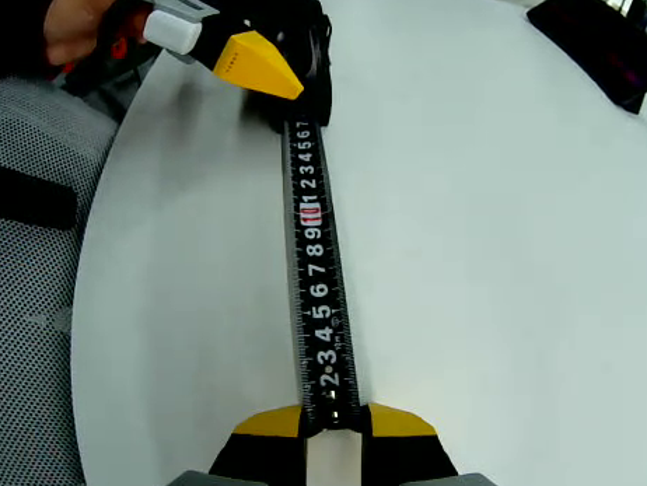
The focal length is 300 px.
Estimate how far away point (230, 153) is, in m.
0.18
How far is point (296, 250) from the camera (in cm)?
13.3
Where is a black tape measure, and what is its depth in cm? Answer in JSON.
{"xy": [329, 395], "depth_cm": 10.9}
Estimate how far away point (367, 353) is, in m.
0.13
